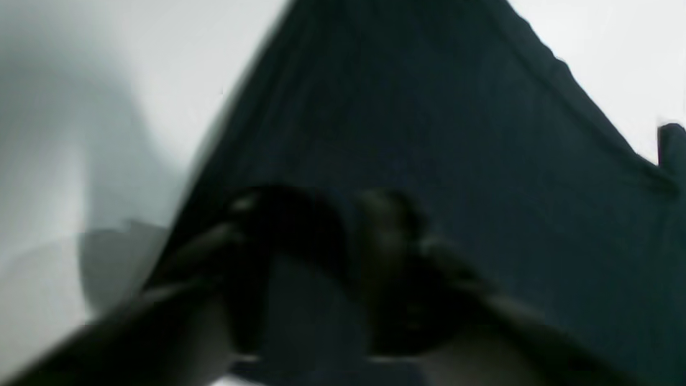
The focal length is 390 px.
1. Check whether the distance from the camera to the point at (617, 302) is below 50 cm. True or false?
True.
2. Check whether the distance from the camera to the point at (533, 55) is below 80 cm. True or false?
True.
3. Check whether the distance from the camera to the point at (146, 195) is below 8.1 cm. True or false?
False.
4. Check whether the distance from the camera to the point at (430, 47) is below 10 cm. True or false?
False.
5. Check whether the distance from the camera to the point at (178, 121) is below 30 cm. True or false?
True.
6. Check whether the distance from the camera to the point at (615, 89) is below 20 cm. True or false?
False.
